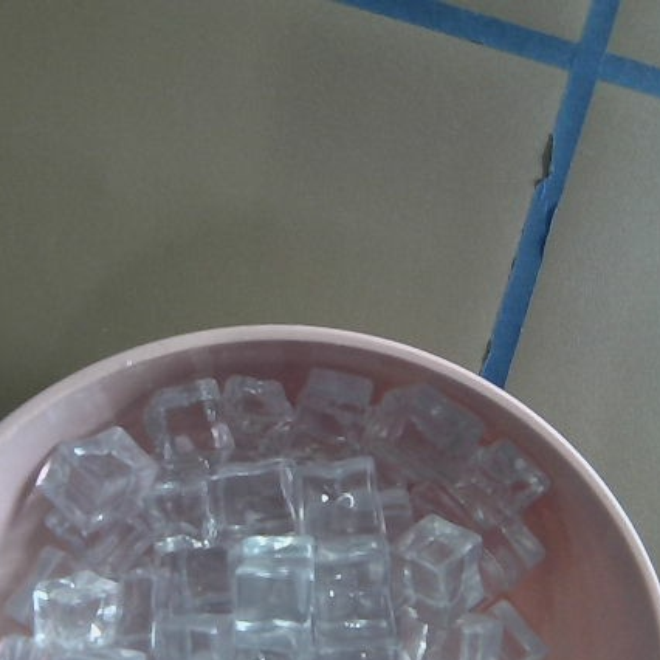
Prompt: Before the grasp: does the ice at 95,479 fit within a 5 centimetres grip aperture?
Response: Yes

